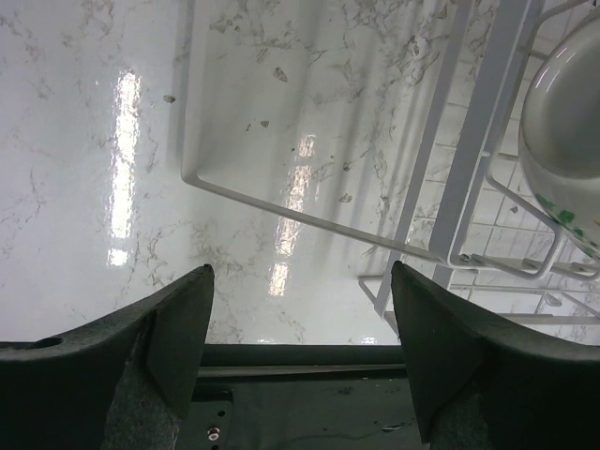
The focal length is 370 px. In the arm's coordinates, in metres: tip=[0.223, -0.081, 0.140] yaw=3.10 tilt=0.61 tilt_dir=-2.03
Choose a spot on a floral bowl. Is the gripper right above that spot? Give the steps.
Floral bowl: pixel (567, 141)
Where the gripper would land: (253, 196)
Offset right in the picture ≈ 0.085 m
Offset up in the picture ≈ 0.053 m
Picture right, in the arm's axes = (cos(yaw), sin(yaw)) = (cos(3.10), sin(3.10)) = (-0.999, 0.042)
Picture up, in the arm's axes = (-sin(yaw), cos(yaw)) = (-0.042, -0.999)
Move = offset right × picture right + offset up × picture up = 0.085 × (-0.999, 0.042) + 0.053 × (-0.042, -0.999) = (-0.087, -0.049) m
Goal = tip + move = (0.223, -0.081) + (-0.087, -0.049) = (0.136, -0.130) m
Distance to move = √((-0.087)² + (-0.049)²) = 0.100 m
Lined up (within 0.02 m)? 0.100 ≥ 0.02, so no
